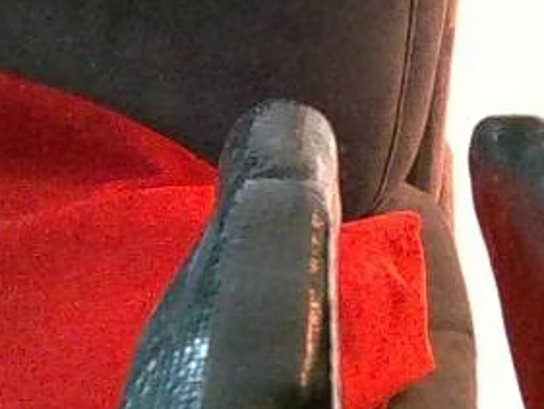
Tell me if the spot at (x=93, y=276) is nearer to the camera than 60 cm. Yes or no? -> yes
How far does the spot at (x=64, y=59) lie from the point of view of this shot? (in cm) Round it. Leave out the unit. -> 47
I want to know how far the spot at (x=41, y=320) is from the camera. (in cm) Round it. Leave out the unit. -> 33
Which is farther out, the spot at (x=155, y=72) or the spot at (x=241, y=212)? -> spot at (x=155, y=72)
